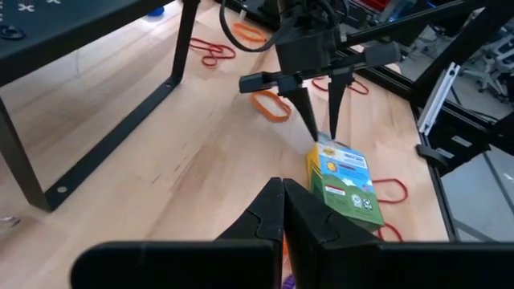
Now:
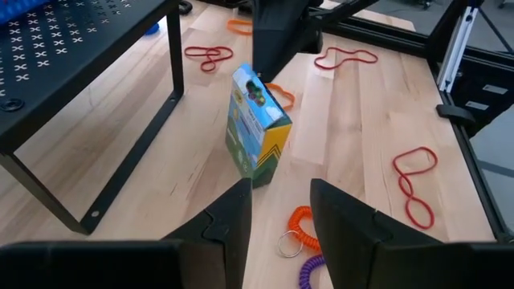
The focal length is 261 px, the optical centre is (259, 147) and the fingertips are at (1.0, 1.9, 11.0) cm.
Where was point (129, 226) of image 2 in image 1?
[102, 210]
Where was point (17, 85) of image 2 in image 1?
[17, 14]
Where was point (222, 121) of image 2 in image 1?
[218, 118]
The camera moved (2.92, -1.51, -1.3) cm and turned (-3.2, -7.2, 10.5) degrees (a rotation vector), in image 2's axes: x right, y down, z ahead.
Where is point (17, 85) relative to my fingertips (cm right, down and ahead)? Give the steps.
Same point in image 1: (17, 14)
Lens distortion: small
Without the rotation = (17, 14) rotated by (3.2, 7.2, -10.5) degrees = (48, 51)
Disparity in y = 51 - 85 = -34 px
Pixels from centre = 51 - 147 = -96 px
Depth = (focal length * move down - pixels from centre * move ahead) / disparity = (261 * (-1.51) - (-96) * (-1.3)) / (-34) = (-394.11 - 124.8) / (-34) = -518.91 / (-34) = 15.3 cm
Right of the camera: about -14.4 cm
Down from the camera: about -3.7 cm
From the fingertips = (right, down, depth) - fingertips = (-14.4, -3.7, 15.3) - (1.0, 1.9, 11.0) = (-15.4, -5.6, 4.3) cm
Between the fingers? no
